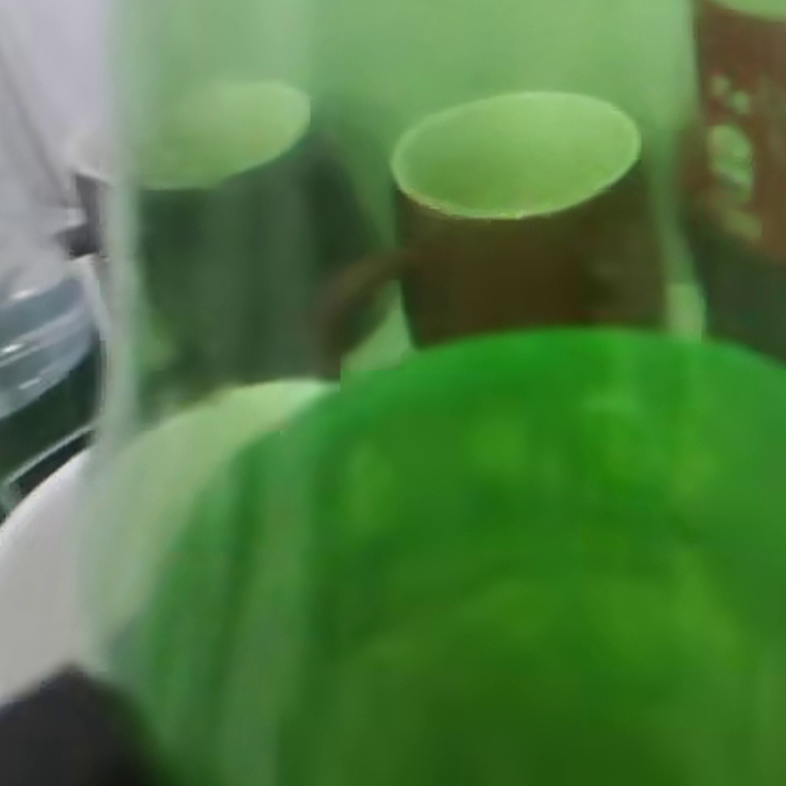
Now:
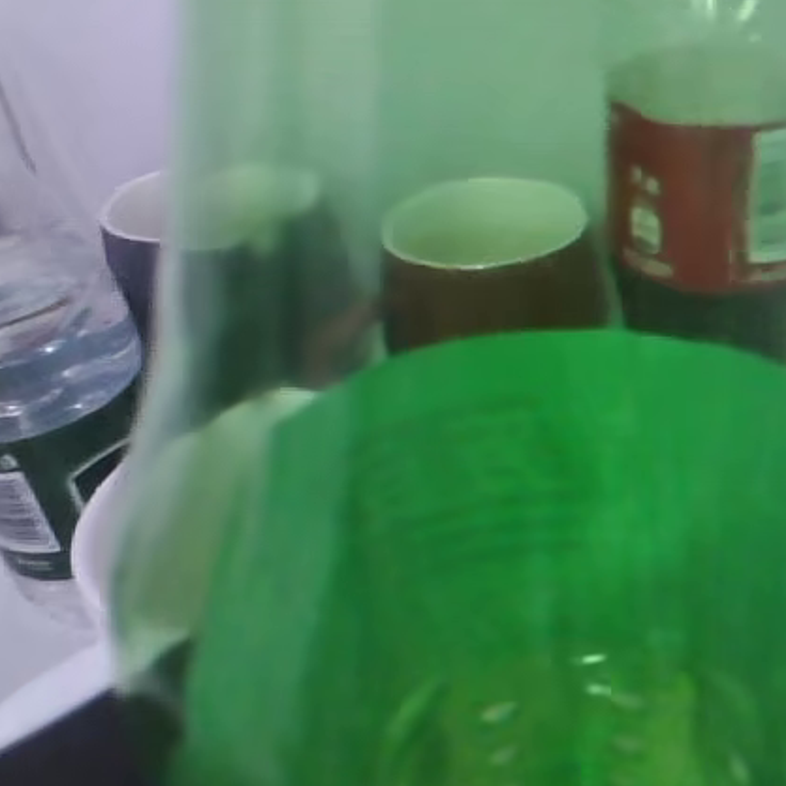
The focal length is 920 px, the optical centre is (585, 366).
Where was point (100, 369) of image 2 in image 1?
[38, 344]
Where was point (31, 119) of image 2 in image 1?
[7, 28]
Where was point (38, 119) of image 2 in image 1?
[15, 28]
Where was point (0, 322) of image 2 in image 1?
out of view
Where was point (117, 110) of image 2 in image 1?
[98, 14]
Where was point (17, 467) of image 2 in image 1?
out of view
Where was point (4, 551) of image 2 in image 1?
out of view
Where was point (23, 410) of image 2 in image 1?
out of view
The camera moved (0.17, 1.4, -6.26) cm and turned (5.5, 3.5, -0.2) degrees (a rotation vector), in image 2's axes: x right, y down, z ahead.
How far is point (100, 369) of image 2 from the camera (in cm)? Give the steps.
In image 1: (38, 344)
Lens distortion: small
With the camera's turn undone = (38, 344) rotated by (-5.5, -3.5, 0.2) degrees = (-42, 431)
Parallax in x = -42 − 100 = -142 px
Pixels from centre = -42 − 585 = -627 px
Depth = (focal length × move right − pixels from centre × move ahead) / parallax = (920 × 0.17 − (-627) × (-6.26)) / (-142) = (156.4 − 3925.02) / (-142) = -3768.62 / (-142) = 26.5 cm
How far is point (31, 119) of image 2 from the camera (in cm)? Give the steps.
In image 1: (7, 28)
Lens distortion: small
With the camera's turn undone = (7, 28) rotated by (-5.5, -3.5, 0.2) degrees = (-54, 111)
Parallax in x = -54 − 31 = -85 px
Pixels from centre = -54 − 585 = -639 px
Depth = (focal length × move right − pixels from centre × move ahead) / parallax = (920 × 0.17 − (-639) × (-6.26)) / (-85) = (156.4 − 4000.14) / (-85) = -3843.74 / (-85) = 45.2 cm
